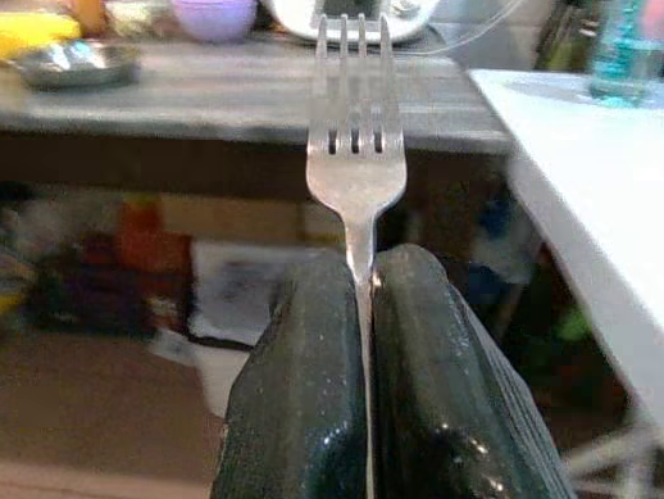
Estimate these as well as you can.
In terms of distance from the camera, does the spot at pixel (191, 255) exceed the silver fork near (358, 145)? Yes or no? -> yes
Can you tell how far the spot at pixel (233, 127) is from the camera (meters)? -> 0.482m
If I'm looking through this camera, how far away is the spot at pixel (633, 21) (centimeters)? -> 54.1cm
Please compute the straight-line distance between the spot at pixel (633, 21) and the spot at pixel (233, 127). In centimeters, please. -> 42.1cm
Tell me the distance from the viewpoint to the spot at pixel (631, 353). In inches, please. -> 10.5in
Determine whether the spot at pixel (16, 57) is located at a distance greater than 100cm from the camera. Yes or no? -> no
